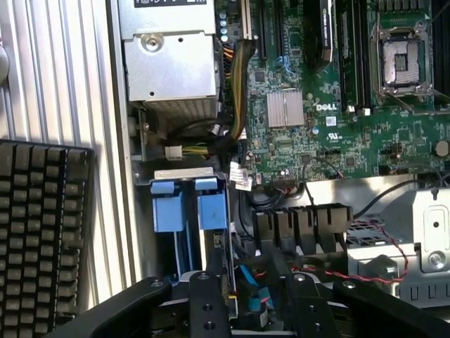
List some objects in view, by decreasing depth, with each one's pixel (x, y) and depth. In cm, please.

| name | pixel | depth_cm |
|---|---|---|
| silver heatsink | [285, 108] | 34.0 |
| green motherboard | [373, 110] | 33.6 |
| black keyboard | [46, 190] | 32.7 |

